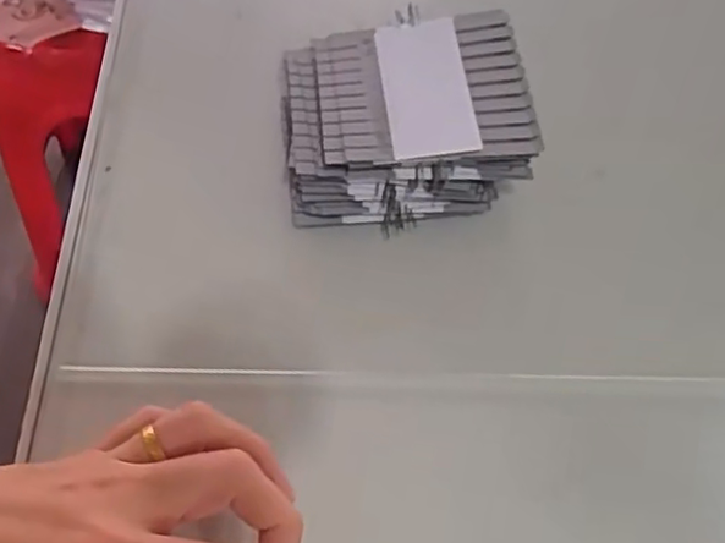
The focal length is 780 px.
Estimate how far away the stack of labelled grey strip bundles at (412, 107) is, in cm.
35.2
